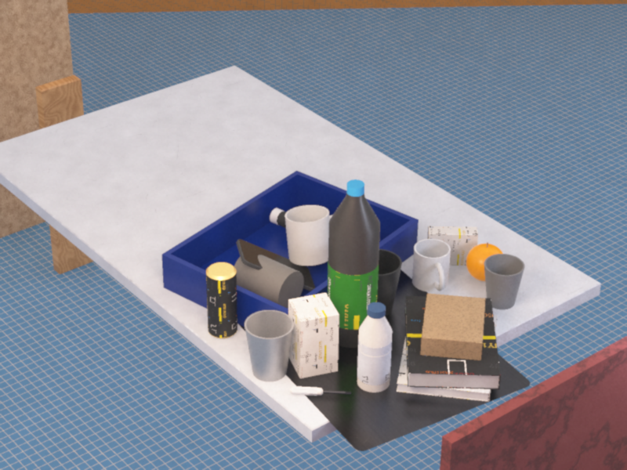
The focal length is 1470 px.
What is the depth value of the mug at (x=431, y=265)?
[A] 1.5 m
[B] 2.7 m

[B]

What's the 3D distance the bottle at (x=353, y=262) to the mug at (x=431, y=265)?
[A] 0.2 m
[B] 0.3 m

[B]

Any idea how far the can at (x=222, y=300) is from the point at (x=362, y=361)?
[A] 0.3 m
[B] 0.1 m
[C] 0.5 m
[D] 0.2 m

[A]

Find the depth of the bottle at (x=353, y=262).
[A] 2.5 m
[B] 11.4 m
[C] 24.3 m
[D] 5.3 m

[A]

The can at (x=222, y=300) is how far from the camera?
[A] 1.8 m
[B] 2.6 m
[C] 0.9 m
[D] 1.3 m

[B]

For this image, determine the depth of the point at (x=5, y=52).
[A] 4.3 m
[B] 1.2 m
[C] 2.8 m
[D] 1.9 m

[A]

